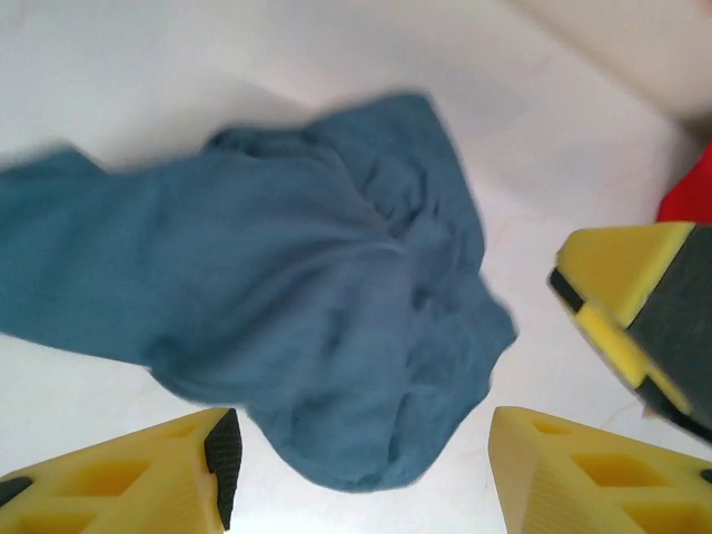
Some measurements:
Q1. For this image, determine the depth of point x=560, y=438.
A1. I'd estimate 0.074 m.

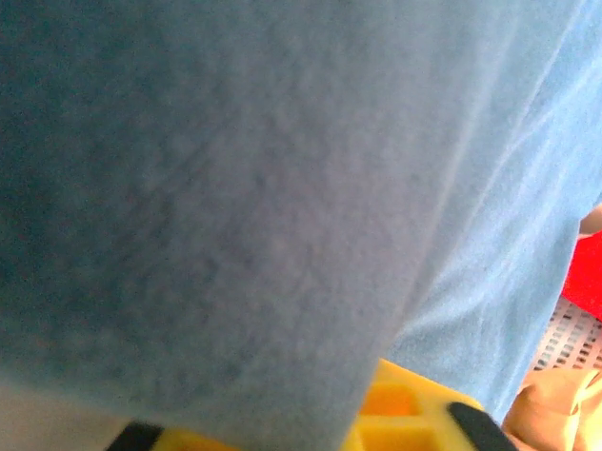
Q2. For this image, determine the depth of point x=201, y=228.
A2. I'd estimate 0.061 m.

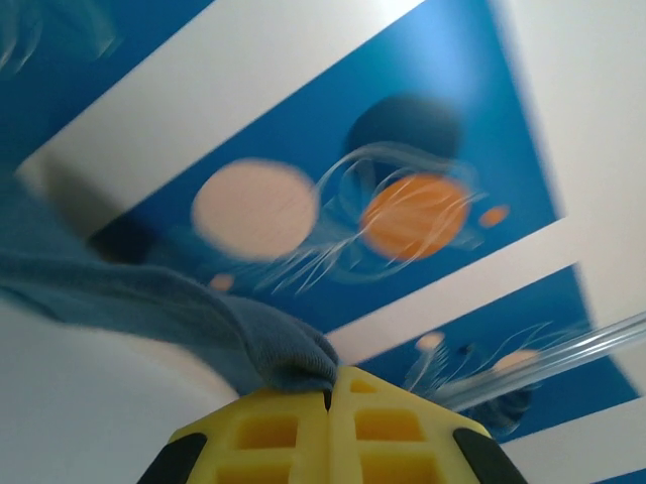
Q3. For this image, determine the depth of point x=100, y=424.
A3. I'd estimate 0.588 m.

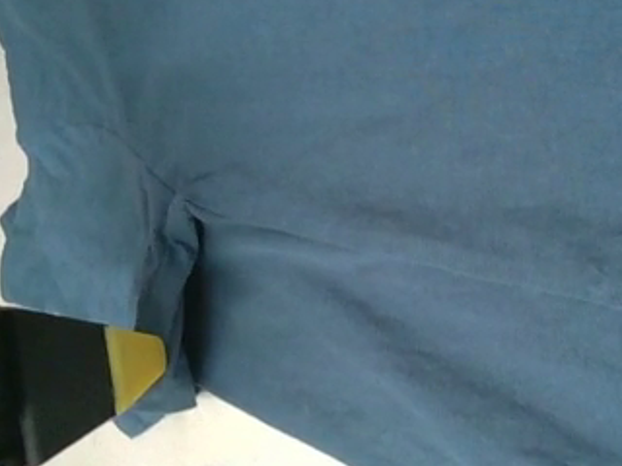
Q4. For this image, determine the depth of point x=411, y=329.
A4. I'd estimate 0.263 m.

